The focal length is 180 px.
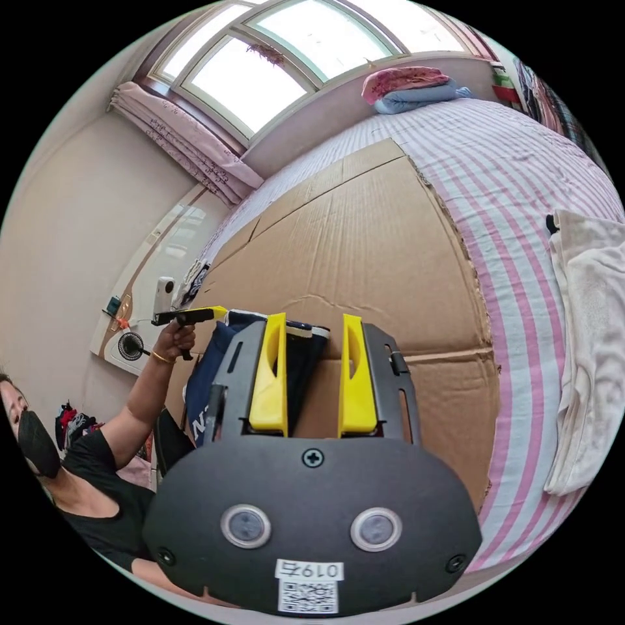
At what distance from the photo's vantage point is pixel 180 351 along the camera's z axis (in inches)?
14.38

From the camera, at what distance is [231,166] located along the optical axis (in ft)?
5.57
